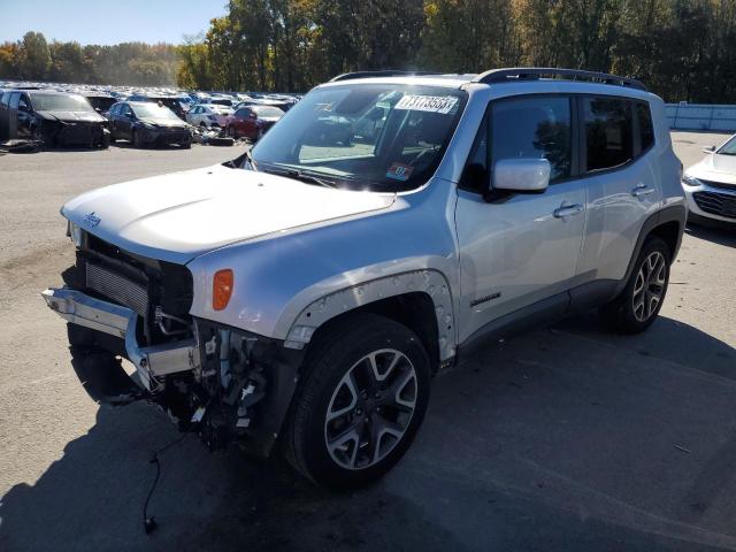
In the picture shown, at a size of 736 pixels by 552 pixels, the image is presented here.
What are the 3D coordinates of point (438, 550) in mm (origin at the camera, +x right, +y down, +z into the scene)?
(307, 1192, 2695)

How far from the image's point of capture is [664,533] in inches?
112

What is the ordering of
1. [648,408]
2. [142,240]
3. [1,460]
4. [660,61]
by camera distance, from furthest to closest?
[660,61], [648,408], [1,460], [142,240]

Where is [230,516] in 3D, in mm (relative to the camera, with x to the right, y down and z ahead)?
(-632, 1108, 2852)

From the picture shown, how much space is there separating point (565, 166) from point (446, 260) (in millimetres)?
1360

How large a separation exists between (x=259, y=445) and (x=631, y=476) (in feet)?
6.49

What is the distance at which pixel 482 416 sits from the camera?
3.81 meters

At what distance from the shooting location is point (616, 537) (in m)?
2.82

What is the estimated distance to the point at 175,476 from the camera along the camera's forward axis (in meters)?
3.12

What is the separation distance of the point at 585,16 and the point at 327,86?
180 ft

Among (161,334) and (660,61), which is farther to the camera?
(660,61)

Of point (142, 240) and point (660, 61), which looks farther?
point (660, 61)

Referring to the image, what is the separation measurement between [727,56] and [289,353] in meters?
57.8

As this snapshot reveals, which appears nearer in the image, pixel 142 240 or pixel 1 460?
pixel 142 240

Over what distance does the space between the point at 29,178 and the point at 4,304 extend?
822 cm

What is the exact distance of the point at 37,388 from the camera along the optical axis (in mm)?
3906

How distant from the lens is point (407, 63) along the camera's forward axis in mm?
70875

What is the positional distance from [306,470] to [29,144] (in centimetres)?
1767

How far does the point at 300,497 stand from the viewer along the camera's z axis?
9.89 ft

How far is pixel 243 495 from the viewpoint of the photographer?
3014mm

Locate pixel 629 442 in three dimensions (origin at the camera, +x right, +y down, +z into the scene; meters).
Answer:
(1.52, 0.96, 3.60)

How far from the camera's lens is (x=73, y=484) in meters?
3.03

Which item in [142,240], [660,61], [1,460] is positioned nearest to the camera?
[142,240]
